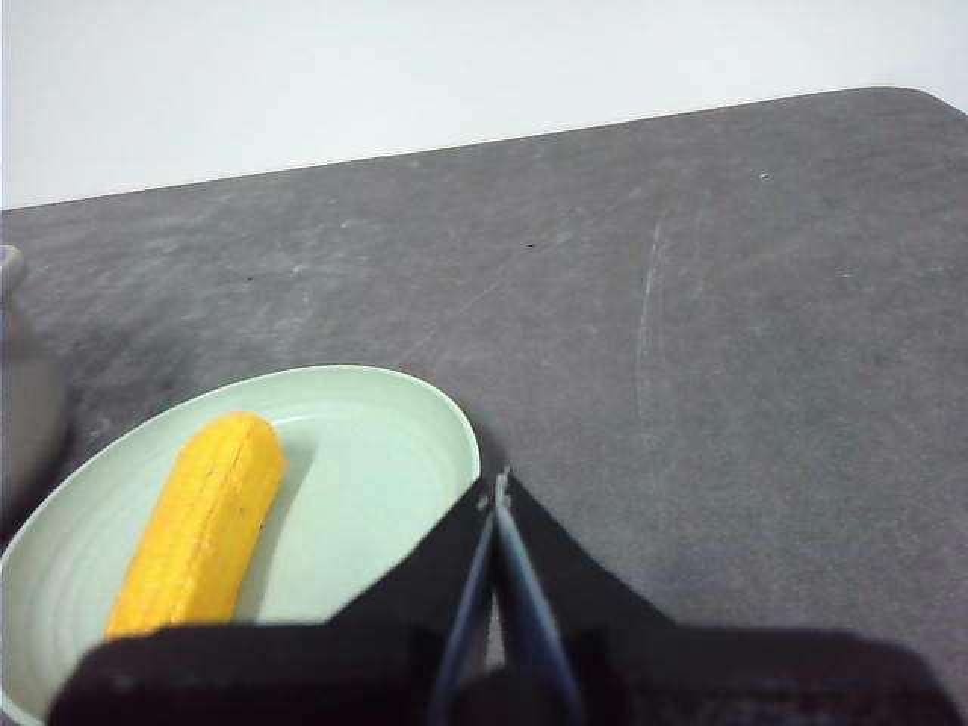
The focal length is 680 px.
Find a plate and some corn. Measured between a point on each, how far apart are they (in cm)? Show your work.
Plate: pixel (381, 449), depth ≈ 33.0 cm
Corn: pixel (186, 570), depth ≈ 24.3 cm
Difference in the image plane ≈ 6.3 cm
Depth difference = 33.0 - 24.3 = 8.7 cm
Straight-line distance = √(difference in the image plane² + depth difference²) = √(6.3² + 8.7²) = 10.7 cm
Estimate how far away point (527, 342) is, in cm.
40.0
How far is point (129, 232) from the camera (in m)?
0.686
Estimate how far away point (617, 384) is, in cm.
35.2
